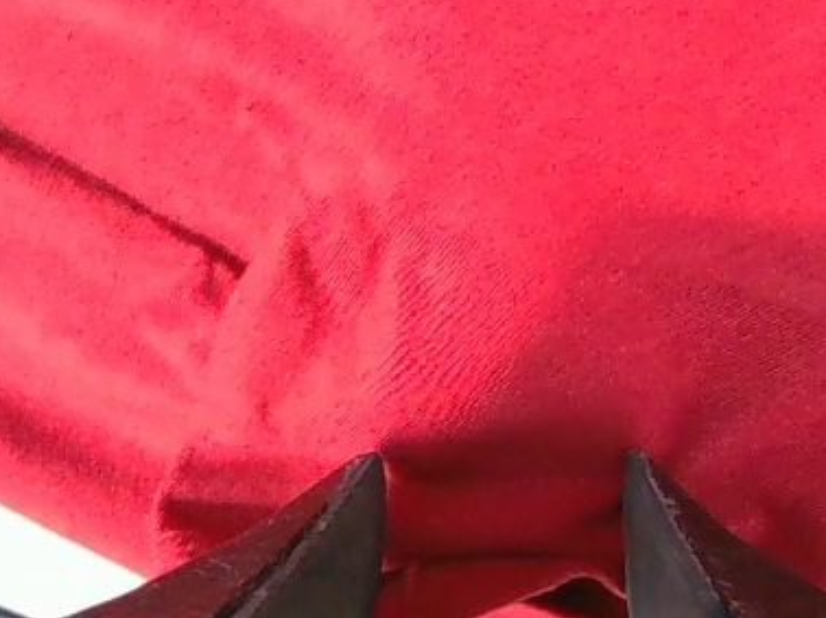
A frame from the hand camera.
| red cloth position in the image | (x=689, y=112) |
